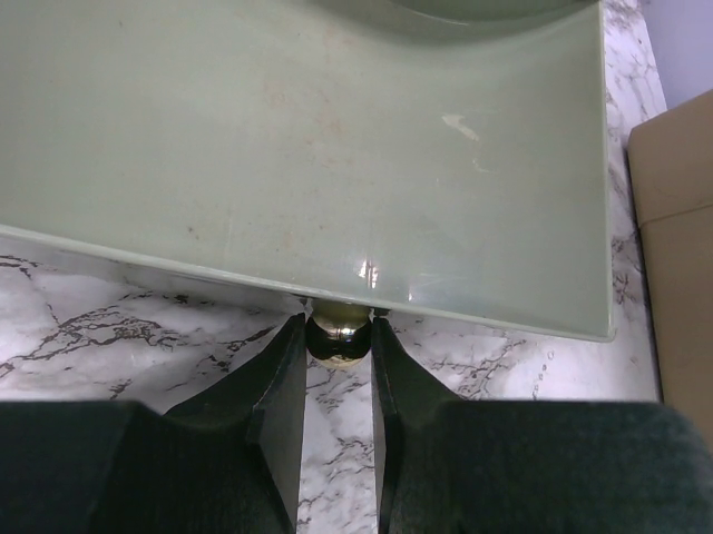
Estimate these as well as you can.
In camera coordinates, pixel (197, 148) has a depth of 170 mm.
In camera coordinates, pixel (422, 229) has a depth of 215 mm.
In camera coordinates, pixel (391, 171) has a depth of 216 mm.
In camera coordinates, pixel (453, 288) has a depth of 210 mm.
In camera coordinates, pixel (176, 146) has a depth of 166 mm.
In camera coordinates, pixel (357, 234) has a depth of 200 mm.
